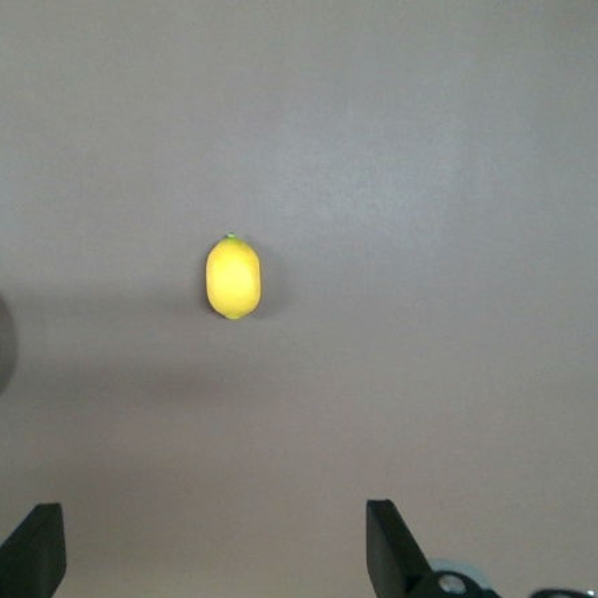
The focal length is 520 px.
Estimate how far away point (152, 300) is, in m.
0.607
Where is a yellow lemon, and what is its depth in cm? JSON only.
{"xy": [234, 282], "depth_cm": 54.5}
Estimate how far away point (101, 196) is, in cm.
58.7
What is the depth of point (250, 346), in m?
0.613
